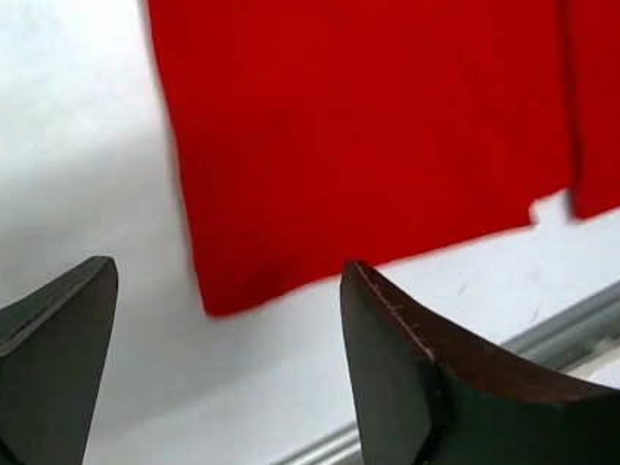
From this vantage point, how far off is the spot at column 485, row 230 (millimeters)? approx. 231 mm
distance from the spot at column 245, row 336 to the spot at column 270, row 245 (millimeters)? approx. 34 mm
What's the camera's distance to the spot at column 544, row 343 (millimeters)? approx. 270 mm
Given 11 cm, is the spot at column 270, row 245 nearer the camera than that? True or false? false
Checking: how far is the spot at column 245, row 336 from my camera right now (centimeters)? approx. 20.0 cm
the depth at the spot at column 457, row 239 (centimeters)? approx. 22.7 cm
